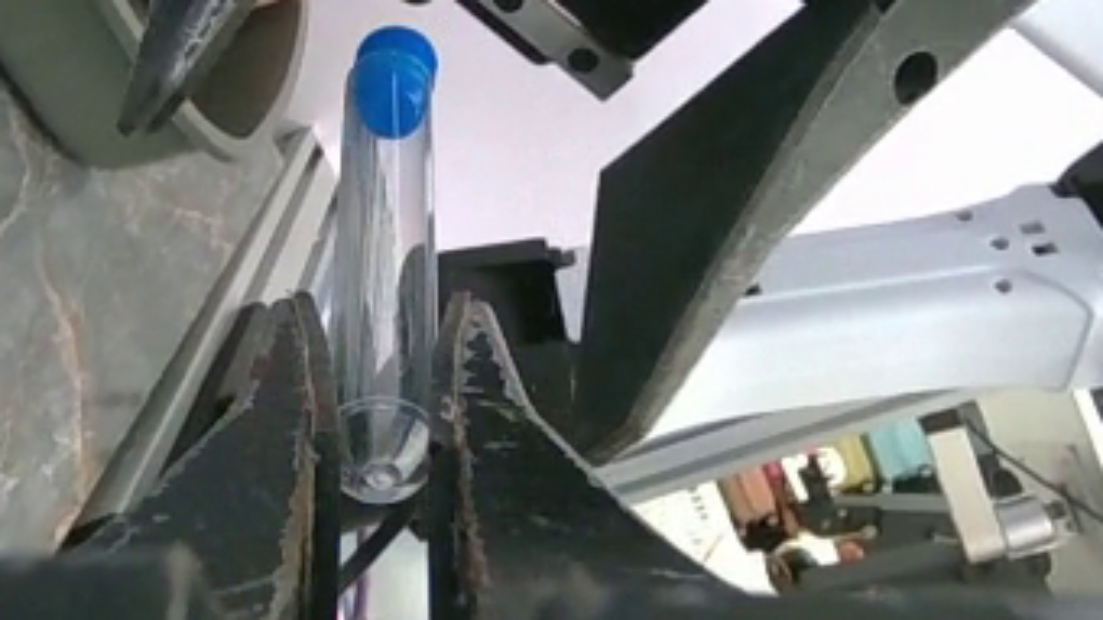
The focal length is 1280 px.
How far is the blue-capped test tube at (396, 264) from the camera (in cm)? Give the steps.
Real span ≈ 1.2 cm
Edges: (332, 264), (436, 264)
Span in pixels = 436 − 332 = 104 px
Depth = focal length × real span / span in pixels = 1280 × 1.2 / 104 = 14.8 cm
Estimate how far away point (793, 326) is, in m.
0.437
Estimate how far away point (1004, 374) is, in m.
0.443
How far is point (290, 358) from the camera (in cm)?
12.4
